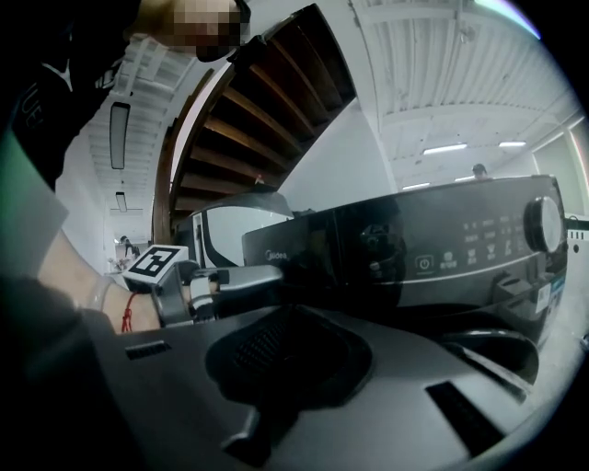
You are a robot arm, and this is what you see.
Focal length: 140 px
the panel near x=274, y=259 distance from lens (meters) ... 0.2
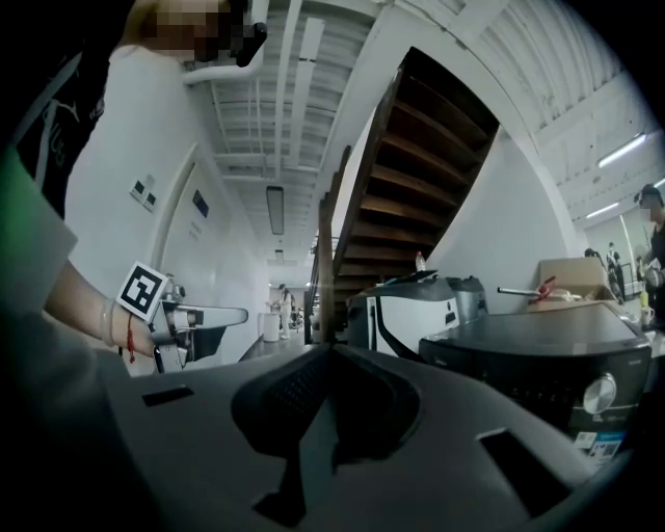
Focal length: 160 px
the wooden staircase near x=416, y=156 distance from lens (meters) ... 1.1
